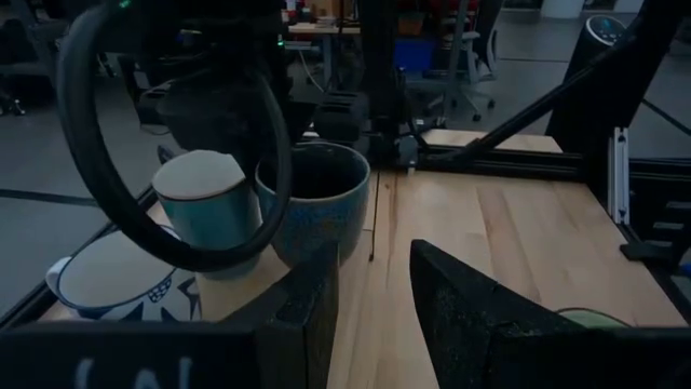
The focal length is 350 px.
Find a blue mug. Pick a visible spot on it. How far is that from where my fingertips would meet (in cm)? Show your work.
Where the fingertips would meet: at (380, 258), depth: about 11.0 cm
Blue mug: at (113, 284), depth: about 23.8 cm
Ahead = object depth - fingertip depth = 23.8 - 11.0 = 12.8 cm
Right of the fingertips: about -17.1 cm
Down from the fingertips: about 4.1 cm
Total distance = sqrt(ahead^2 + right^2 + down^2) = sqrt(12.8^2 + (-17.1)^2 + 4.1^2) = 21.7 cm
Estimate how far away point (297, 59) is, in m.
3.437
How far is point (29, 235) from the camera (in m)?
1.802
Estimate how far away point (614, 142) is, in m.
0.551
